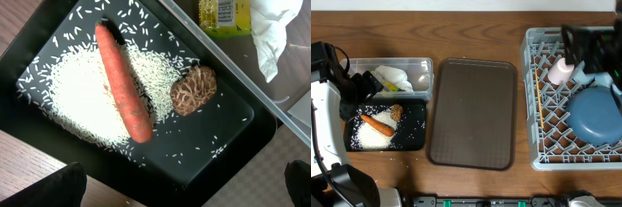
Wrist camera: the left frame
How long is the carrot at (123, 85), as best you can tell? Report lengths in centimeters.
I'd guess 13.2 centimeters.
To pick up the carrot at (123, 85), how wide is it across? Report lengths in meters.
Around 0.023 meters, I'd say.
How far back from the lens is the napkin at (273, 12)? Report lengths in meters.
I'd estimate 0.226 meters.
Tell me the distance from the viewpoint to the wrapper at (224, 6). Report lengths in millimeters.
I'd estimate 209 millimeters.
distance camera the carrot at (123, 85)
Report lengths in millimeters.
The camera is 221 millimeters from the carrot at (123, 85).
